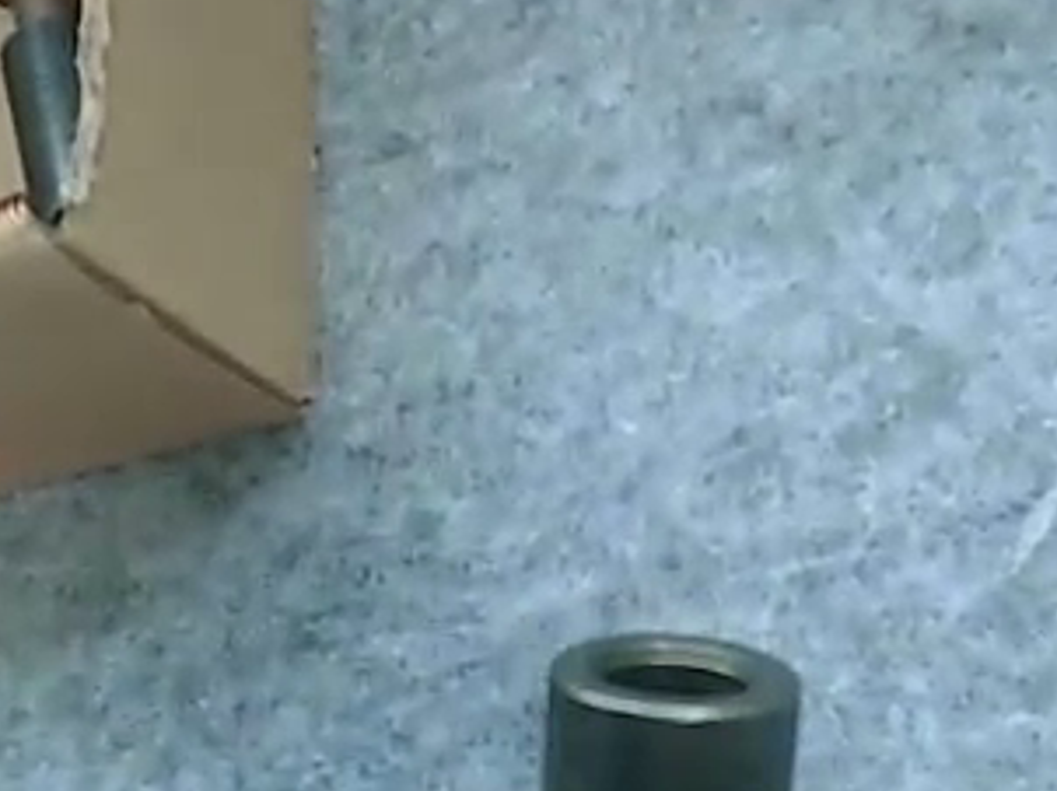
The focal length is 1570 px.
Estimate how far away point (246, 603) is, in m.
0.206
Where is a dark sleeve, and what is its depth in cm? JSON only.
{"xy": [677, 764], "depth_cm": 10.7}
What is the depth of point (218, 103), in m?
0.200
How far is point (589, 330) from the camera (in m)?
0.201
